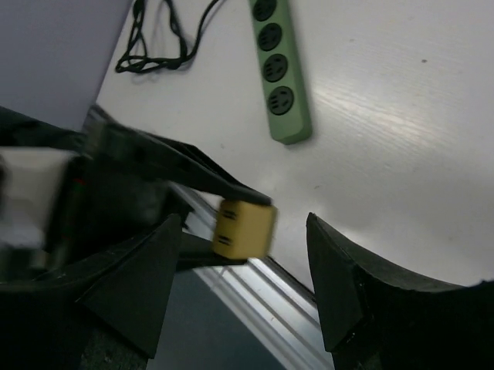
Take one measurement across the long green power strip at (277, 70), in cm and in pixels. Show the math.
Physical size ≈ 5.1 cm
Endpoints: (260, 73), (300, 67)
Apparent size = sqrt((300 - 260)^2 + (73 - 67)^2) = 40 px
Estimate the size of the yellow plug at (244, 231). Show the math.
Physical size ≈ 4.3 cm
Endpoints: (216, 226), (271, 236)
Apparent size = sqrt((271 - 216)^2 + (236 - 226)^2) = 56 px
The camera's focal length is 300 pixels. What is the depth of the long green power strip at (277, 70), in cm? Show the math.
Depth = focal length * physical size / apparent size = 300 * 5.1 / 40 = 38.2 cm
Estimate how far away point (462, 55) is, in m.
0.295
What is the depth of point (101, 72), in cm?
66.4
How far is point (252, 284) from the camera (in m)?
0.411
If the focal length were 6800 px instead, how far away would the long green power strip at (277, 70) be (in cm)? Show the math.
Depth = focal length * physical size / apparent size = 6800 * 5.1 / 40 = 867.0 cm
